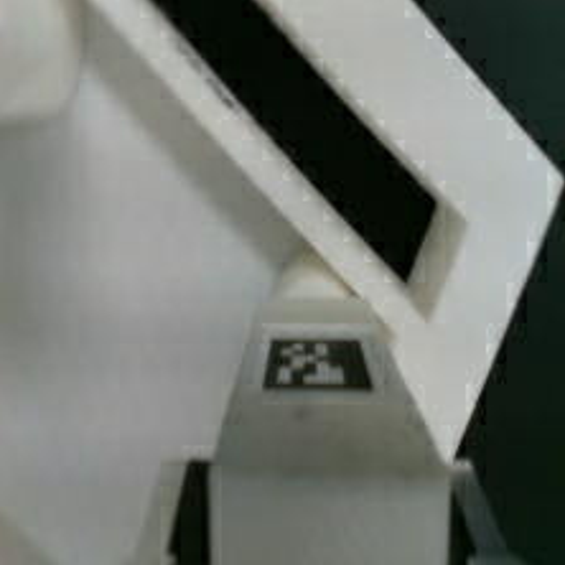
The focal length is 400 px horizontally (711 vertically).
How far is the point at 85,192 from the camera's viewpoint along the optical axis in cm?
15.4

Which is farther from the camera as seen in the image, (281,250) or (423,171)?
(281,250)

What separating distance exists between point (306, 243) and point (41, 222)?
0.102 m

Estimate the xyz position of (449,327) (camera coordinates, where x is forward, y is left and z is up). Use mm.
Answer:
(126, -52, -8)

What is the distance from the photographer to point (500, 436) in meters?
0.157

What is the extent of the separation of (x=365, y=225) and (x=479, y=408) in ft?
0.199

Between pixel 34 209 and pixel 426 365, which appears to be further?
pixel 34 209

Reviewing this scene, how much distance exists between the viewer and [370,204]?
14.9 cm

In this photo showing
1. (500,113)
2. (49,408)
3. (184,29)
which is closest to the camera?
(500,113)

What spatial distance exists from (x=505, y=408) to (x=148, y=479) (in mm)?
142

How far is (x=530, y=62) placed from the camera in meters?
0.141

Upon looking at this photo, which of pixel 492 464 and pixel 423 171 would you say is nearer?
pixel 423 171

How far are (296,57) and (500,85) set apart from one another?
0.073 m

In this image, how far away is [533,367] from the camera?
153mm

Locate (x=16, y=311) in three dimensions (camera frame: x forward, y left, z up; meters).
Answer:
(0.161, 0.106, -0.007)

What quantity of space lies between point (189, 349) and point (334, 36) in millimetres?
86

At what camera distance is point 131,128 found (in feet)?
0.492

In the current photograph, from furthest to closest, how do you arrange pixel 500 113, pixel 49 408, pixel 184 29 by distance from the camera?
pixel 49 408
pixel 184 29
pixel 500 113

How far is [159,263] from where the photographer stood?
0.156 m

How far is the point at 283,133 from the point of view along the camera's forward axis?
146 mm

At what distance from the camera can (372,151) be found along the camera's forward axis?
0.147 meters

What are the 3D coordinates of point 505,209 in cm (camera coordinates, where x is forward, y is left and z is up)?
(12.1, -6.7, 1.2)

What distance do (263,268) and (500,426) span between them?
98 millimetres
